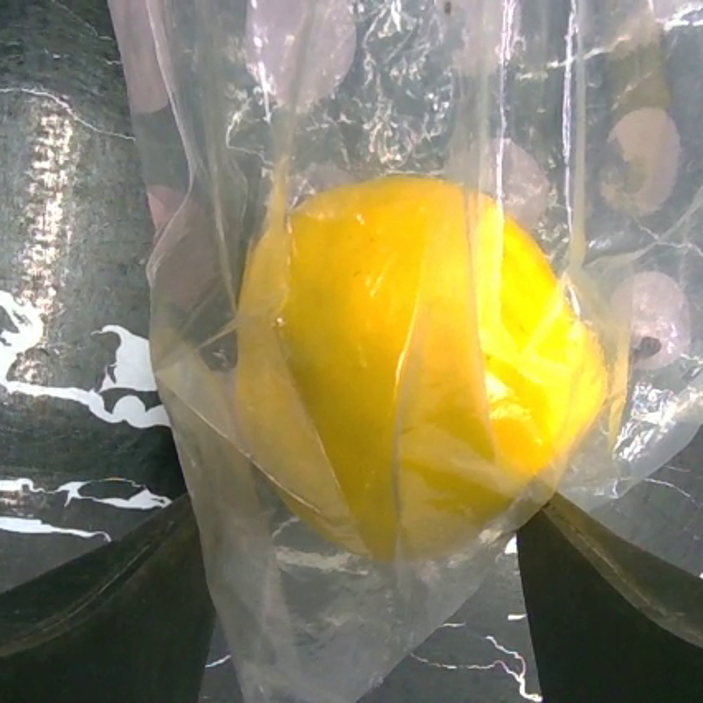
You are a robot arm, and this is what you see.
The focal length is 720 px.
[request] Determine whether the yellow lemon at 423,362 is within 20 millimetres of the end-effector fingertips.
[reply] no
